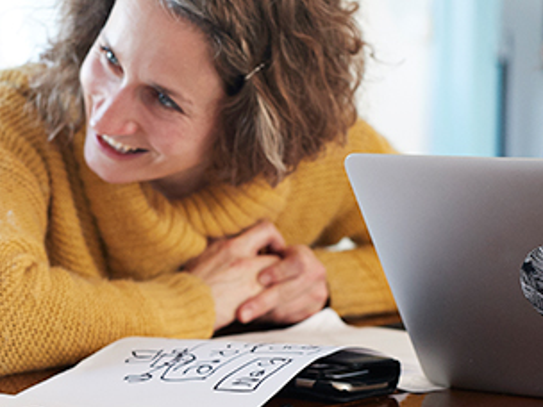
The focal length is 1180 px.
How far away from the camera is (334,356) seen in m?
1.04

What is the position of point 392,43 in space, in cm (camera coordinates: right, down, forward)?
(38, -51, 392)

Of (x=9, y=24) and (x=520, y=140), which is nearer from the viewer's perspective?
(x=9, y=24)

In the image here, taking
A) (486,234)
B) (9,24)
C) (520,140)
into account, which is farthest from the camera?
(520,140)

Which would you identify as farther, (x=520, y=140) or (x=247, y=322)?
(x=520, y=140)

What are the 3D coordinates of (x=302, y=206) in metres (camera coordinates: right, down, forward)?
(0.04, 0.00, 1.70)

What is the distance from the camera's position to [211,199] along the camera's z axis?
1546 millimetres

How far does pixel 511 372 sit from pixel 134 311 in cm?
43

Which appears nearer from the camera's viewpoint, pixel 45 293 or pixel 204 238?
pixel 45 293

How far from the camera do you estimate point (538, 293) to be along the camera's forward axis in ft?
3.19

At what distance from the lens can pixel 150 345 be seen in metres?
1.19

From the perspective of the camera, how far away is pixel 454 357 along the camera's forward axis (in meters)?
1.07

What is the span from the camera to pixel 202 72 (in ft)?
4.61

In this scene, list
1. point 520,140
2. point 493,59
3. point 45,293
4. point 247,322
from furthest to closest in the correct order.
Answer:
point 520,140 > point 493,59 > point 247,322 > point 45,293

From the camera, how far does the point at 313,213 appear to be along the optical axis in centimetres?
173

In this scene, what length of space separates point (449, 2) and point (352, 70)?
248 cm

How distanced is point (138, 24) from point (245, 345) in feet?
1.42

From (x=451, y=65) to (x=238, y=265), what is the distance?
2.73m

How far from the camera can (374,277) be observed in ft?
5.38

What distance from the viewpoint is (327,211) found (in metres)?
1.75

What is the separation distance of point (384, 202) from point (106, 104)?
465mm

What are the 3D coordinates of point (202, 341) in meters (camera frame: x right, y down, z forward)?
(-0.07, 0.14, 1.19)

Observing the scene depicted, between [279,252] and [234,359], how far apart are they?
51 cm
